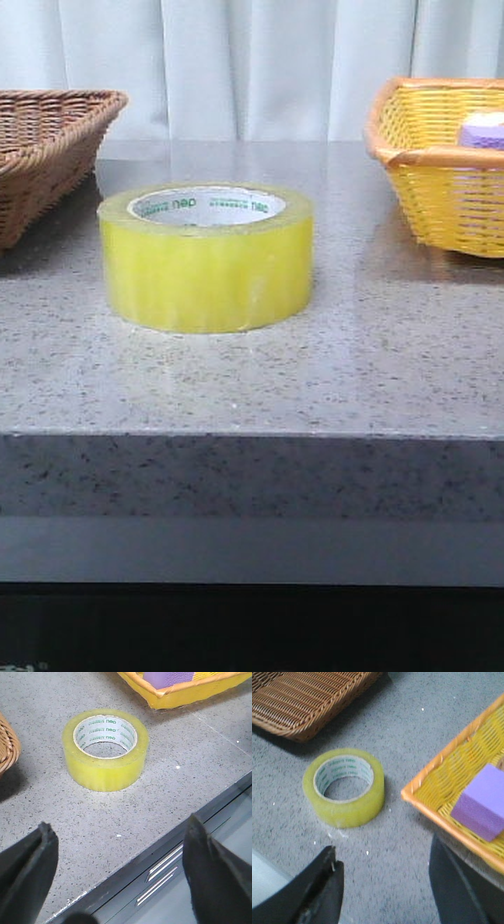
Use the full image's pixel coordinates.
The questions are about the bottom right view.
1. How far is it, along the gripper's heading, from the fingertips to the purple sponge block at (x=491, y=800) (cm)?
17.3 cm
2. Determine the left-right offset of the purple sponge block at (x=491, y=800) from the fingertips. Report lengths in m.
Right: 0.122 m
